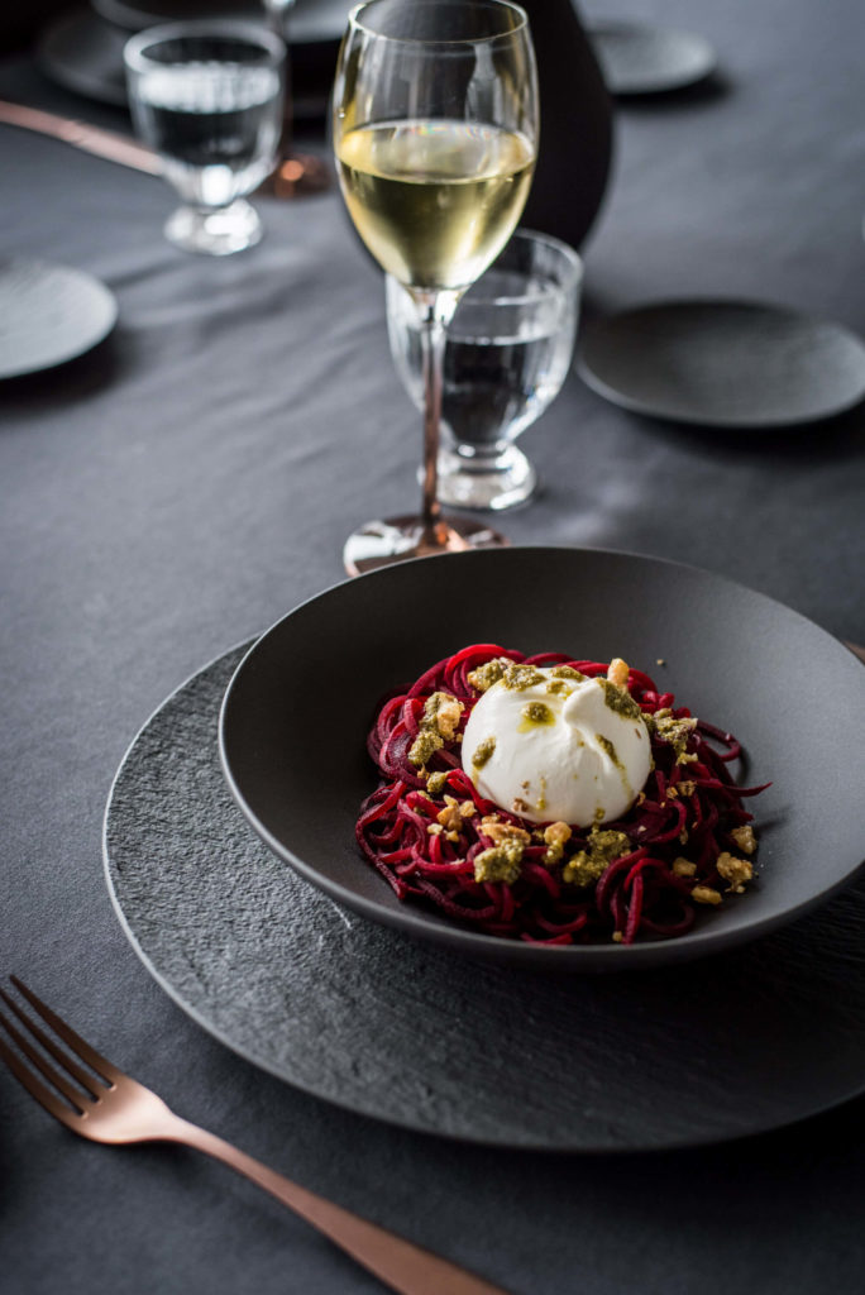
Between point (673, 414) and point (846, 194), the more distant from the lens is point (846, 194).
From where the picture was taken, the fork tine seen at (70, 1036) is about 564 mm away.
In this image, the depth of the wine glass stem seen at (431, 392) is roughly 753 mm.
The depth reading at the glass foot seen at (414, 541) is 779 mm.
